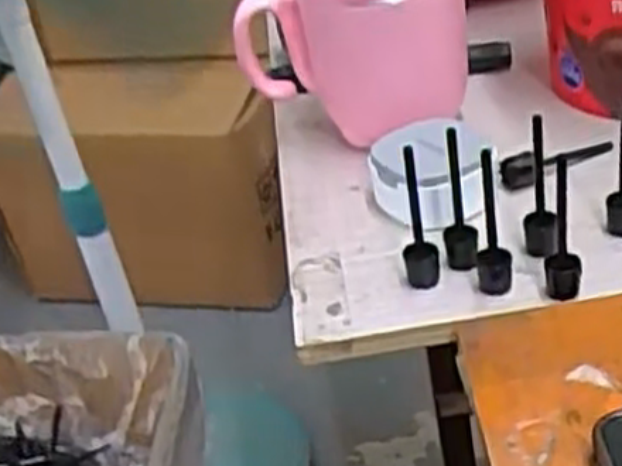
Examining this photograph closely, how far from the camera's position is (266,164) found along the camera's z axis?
153.7 cm

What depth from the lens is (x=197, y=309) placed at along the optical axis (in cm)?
171.9

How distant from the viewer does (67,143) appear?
115.7 centimetres

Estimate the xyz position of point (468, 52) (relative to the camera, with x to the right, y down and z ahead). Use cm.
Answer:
(8.7, -9.8, 59.7)

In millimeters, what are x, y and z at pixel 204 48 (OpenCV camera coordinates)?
(-153, -272, 1712)

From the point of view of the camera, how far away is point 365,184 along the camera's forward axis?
0.535 meters

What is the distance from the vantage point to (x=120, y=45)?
1777 mm

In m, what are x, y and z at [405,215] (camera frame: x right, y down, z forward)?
(0.044, -0.008, 0.504)

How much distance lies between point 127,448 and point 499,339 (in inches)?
22.78

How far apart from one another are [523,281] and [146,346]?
53.4cm

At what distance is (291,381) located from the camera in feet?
5.573

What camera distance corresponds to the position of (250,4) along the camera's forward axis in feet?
1.789

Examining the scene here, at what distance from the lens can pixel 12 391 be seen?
3.111ft

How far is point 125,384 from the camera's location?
0.909m

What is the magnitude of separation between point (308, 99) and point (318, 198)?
7.7 centimetres

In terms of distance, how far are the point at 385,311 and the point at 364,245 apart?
54mm
